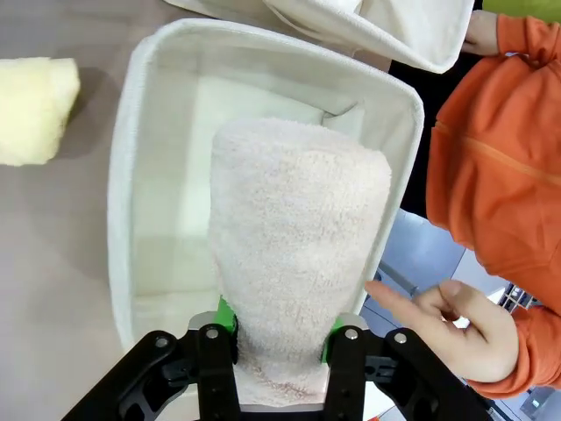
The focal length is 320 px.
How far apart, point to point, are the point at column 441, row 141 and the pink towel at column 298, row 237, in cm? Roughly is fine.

About 48 centimeters.

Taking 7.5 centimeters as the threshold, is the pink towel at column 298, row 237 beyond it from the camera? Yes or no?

Yes.

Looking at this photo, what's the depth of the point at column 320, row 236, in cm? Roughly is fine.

About 10 centimeters.

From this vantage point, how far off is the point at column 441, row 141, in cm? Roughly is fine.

About 47 centimeters.

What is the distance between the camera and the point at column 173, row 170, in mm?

About 283 millimeters.

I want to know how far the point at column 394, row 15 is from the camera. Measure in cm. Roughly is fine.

About 25 centimeters.

